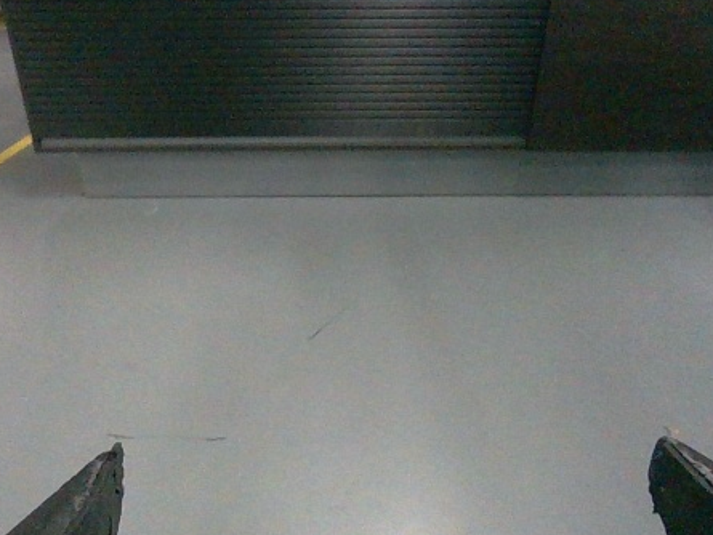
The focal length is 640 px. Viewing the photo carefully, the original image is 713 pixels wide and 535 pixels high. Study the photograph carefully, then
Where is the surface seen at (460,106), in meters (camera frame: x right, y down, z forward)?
(0.274, -0.423, 1.759)

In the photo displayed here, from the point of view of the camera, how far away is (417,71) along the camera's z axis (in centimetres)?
172.0

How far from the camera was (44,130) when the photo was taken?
178.8cm

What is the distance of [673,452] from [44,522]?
0.087 meters

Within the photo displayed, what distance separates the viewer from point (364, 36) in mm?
1683

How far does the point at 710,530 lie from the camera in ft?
0.269

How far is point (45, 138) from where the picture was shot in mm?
1805

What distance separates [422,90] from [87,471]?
1.737m

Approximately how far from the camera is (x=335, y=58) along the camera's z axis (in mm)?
1708

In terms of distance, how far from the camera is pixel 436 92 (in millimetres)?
1742

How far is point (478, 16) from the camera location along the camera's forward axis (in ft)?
5.452

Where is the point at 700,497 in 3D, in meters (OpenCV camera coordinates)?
(0.045, 0.030, 0.085)

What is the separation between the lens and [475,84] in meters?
1.734

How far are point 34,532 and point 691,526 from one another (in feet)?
0.280

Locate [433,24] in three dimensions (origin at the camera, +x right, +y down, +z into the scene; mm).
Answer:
(190, -604, 1671)
